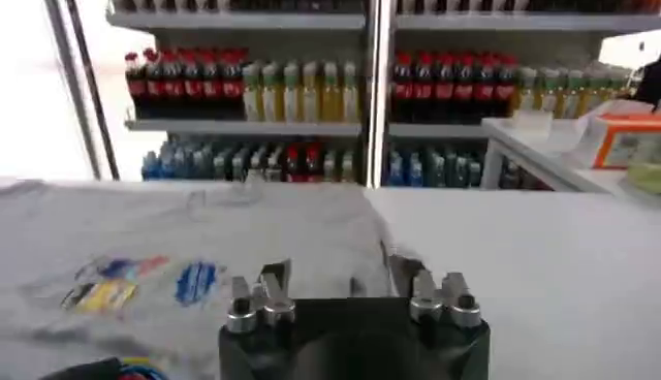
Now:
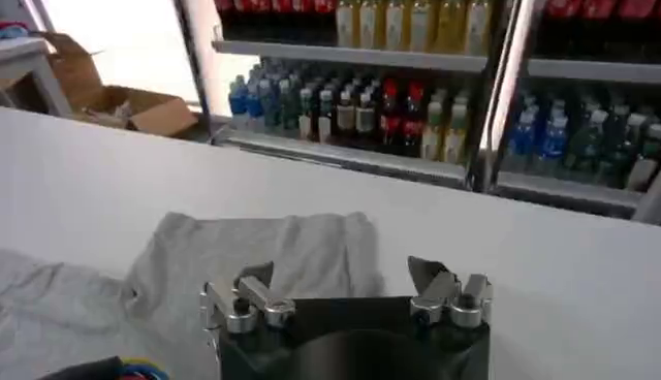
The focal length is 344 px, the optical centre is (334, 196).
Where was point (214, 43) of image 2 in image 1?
[127, 122]
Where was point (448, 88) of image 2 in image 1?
[336, 149]
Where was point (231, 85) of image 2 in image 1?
[144, 159]
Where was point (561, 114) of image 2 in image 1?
[417, 161]
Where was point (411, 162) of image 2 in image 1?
hidden
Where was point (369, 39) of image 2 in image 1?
[271, 115]
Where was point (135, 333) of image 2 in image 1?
[194, 262]
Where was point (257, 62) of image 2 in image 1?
[166, 140]
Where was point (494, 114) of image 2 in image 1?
[373, 165]
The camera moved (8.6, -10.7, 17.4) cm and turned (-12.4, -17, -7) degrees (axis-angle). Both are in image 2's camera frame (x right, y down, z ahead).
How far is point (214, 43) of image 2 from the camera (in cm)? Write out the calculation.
In image 1: (127, 122)
Lens distortion: small
Corrected for the turn = (127, 122) rotated by (12.4, 17, 7) degrees = (252, 35)
Shift in x = 252 − 214 = 38 px
Pixels from centre = 252 − 334 = -82 px
Depth = (focal length × move right − pixels from centre × move ahead) / shift = (344 × 8.6 − (-82) × 17.4) / 38 = (2958.4 − (-1426.8)) / 38 = 4385.2 / 38 = 115.4 cm
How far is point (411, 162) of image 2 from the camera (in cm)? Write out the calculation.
In image 1: hidden, so can't triangulate
Depth by eye ≈ 108.1 cm
